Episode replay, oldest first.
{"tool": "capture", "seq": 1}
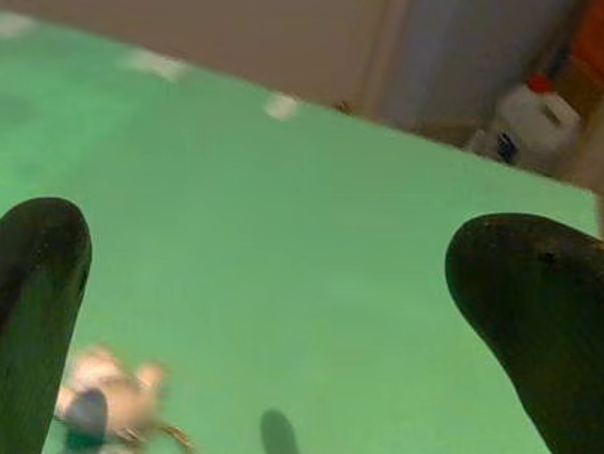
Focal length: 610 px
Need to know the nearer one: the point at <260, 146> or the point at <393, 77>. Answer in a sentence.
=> For the point at <260, 146> versus the point at <393, 77>, closer to the camera is the point at <260, 146>.
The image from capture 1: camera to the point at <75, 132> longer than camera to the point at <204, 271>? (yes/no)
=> Yes
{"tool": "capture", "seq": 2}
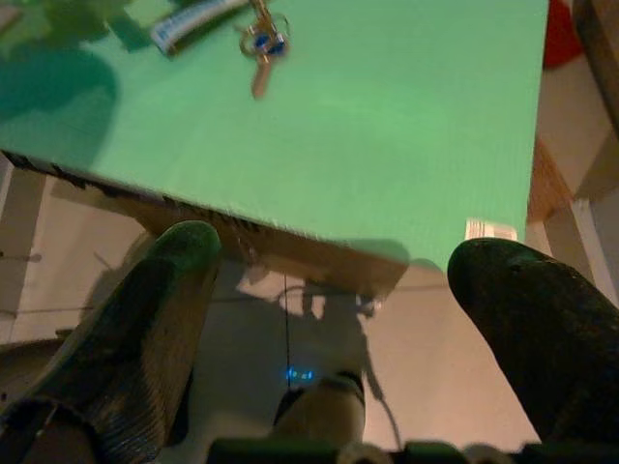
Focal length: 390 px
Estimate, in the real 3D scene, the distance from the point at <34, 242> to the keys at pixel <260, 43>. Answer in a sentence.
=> The real-world distance between the point at <34, 242> and the keys at pixel <260, 43> is approximately 79.7 centimeters.
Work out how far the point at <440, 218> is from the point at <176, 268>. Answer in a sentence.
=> Going straight from the point at <440, 218> to the point at <176, 268> covers 14.1 centimeters.
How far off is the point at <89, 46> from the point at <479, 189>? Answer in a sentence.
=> The 3D distance between the point at <479, 189> and the point at <89, 46> comes to 23.1 centimeters.
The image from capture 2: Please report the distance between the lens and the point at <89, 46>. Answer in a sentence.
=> From the lens, the point at <89, 46> is about 22.6 centimeters away.
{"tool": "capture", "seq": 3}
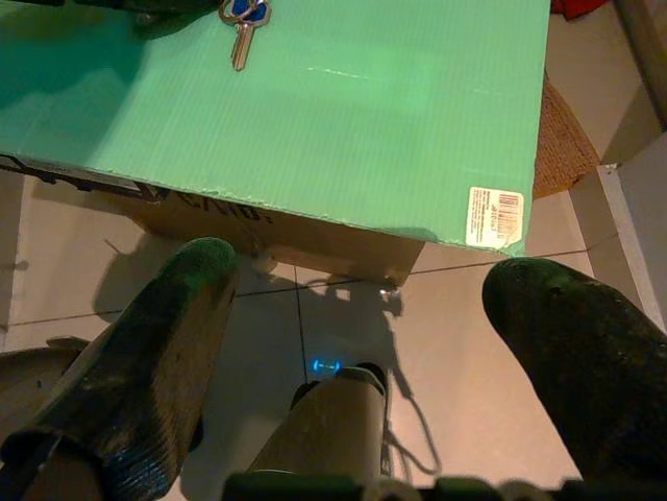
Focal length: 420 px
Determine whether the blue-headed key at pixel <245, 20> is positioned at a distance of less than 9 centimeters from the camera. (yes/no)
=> No
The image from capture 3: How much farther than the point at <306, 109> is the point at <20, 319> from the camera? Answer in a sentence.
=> Taking the point at <306, 109> as the reference, the point at <20, 319> is farther away by 51.8 centimeters.
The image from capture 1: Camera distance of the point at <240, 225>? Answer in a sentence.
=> The distance between the lens and the point at <240, 225> is 35.6 centimeters.
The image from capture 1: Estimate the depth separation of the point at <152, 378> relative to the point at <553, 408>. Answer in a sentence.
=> From the viewpoint, the point at <152, 378> is farther than the point at <553, 408> by approximately 16.8 centimeters.
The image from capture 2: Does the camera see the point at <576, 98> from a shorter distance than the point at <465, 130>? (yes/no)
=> No
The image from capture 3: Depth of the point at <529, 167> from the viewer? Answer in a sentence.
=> Judging by eye, the point at <529, 167> is 21.1 centimeters from the camera.
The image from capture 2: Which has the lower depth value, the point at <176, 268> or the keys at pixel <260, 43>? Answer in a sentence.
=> Comparing the point at <176, 268> with the keys at pixel <260, 43>, the nearer to the camera is the point at <176, 268>.
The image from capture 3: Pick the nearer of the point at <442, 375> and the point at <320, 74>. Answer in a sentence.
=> Looking at the point at <442, 375> and the point at <320, 74>, the camera sits closer to the point at <320, 74>.
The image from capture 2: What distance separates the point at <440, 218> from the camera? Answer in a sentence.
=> Looking through the camera, the point at <440, 218> is about 18.5 centimeters away.
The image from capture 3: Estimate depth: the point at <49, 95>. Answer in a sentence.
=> The camera is separated from the point at <49, 95> by 22.9 centimeters.
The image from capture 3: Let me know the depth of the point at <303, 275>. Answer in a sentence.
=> In camera coordinates, the point at <303, 275> has a depth of 69.4 centimeters.
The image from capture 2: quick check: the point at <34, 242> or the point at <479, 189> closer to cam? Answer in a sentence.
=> Between the point at <479, 189> and the point at <34, 242>, the nearer to the camera turns out to be the point at <479, 189>.
